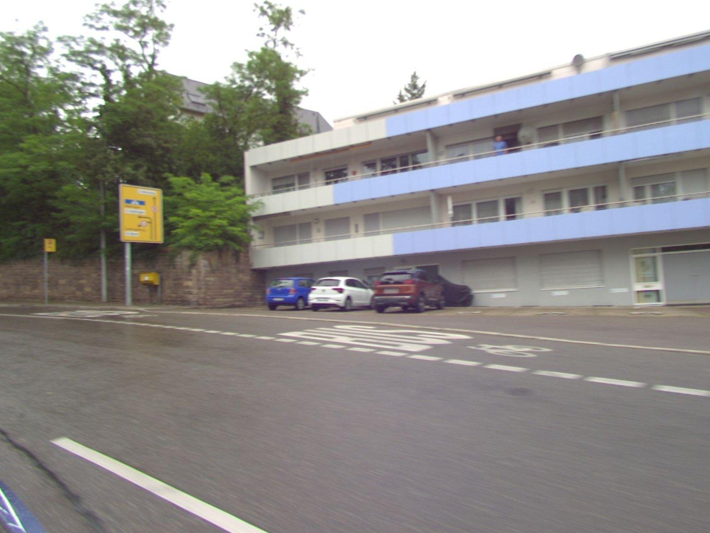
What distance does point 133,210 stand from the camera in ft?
69.9

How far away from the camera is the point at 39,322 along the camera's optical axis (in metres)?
15.4

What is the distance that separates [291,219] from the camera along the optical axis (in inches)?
1031

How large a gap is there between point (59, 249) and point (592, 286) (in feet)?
89.9

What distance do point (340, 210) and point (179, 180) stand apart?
8.10m

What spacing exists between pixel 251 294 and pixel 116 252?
24.3 ft

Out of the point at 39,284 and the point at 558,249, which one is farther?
the point at 39,284

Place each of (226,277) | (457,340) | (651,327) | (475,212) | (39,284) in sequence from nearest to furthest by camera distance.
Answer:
(457,340)
(651,327)
(475,212)
(226,277)
(39,284)

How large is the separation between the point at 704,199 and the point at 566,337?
1193cm

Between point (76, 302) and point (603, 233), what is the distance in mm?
26288

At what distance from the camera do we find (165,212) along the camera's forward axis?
23730 millimetres

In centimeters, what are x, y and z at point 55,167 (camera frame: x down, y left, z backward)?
(-540, 1686, -2664)

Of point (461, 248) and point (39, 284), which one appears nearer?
point (461, 248)

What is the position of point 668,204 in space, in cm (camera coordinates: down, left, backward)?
(-224, -1160, -1672)

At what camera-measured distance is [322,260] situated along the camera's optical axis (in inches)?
921

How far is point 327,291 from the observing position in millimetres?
18963

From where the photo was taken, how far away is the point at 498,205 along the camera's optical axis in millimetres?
21146

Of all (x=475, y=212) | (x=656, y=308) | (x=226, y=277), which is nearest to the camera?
(x=656, y=308)

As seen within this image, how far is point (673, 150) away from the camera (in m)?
16.7

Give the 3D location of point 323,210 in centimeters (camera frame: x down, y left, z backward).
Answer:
(-289, 165, -2489)

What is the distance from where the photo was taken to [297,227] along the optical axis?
85.7ft

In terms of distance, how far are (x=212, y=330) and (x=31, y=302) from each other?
2180 centimetres
